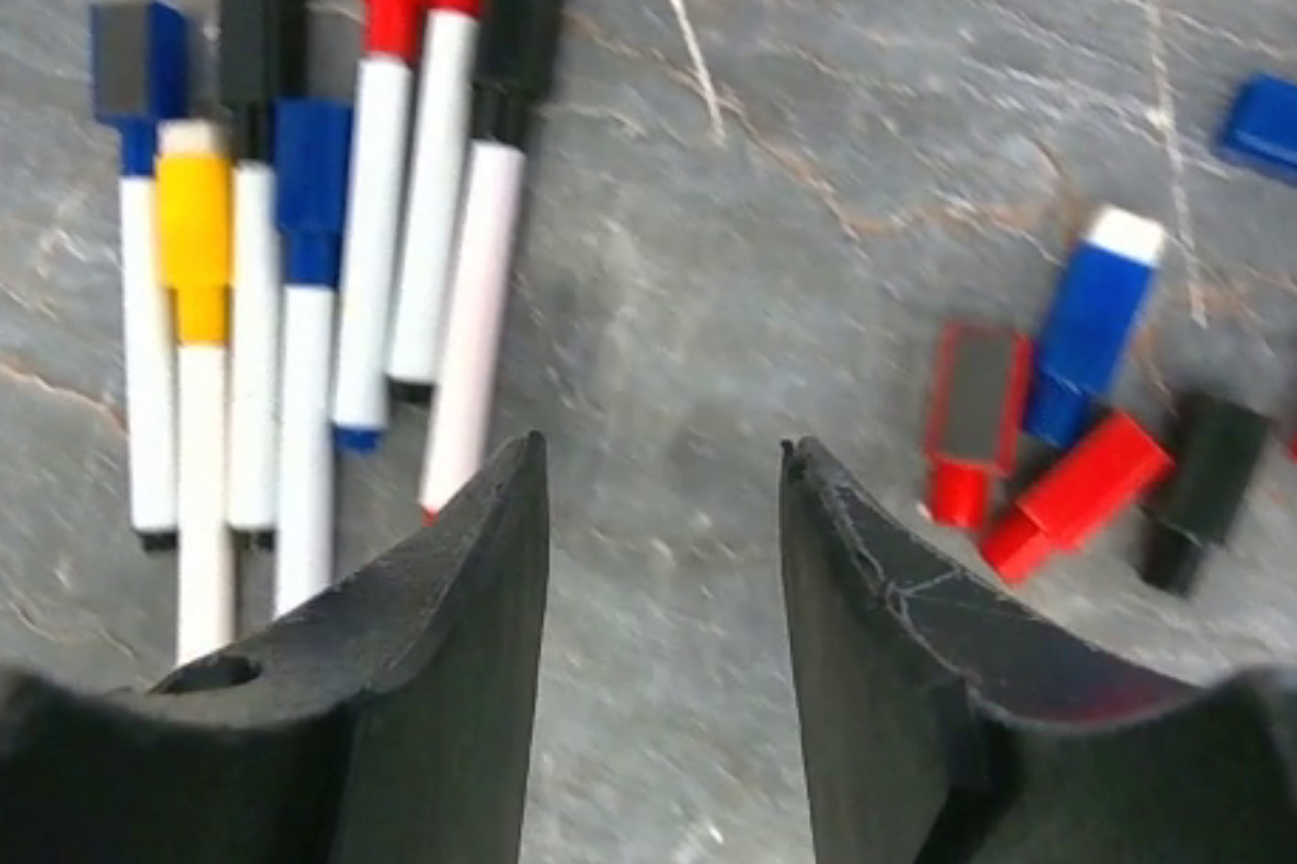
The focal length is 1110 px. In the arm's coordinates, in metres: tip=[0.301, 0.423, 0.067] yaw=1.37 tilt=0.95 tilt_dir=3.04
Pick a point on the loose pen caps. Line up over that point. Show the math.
Loose pen caps: at (1105, 474)
Going straight down, the gripper lands at: (704, 456)
Error right in the picture: about 0.067 m
Error up in the picture: about -0.003 m
Picture right, in the arm's axes = (cos(yaw), sin(yaw)) = (cos(1.37), sin(1.37)) = (0.199, 0.980)
Picture up, in the arm's axes = (-sin(yaw), cos(yaw)) = (-0.980, 0.199)
Move = error right * picture right + error up * picture up = 0.067 * (0.199, 0.980) + (-0.003) * (-0.980, 0.199) = (0.016, 0.065) m
New position = tip + move = (0.301, 0.423) + (0.016, 0.065) = (0.317, 0.488) m
Distance to move = sqrt(0.016^2 + 0.065^2) = 0.067 m
Lined up to begin with (within 0.02 m)? 0.067 >= 0.02, so no
